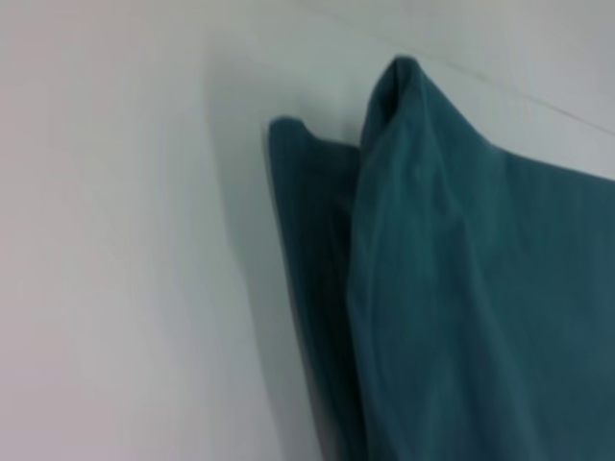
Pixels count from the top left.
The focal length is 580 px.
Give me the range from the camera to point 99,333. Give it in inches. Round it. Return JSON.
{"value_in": 8}
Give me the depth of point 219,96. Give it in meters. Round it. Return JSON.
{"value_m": 0.29}
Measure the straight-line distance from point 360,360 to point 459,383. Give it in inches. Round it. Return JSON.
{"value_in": 2}
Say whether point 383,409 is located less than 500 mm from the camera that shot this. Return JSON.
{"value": true}
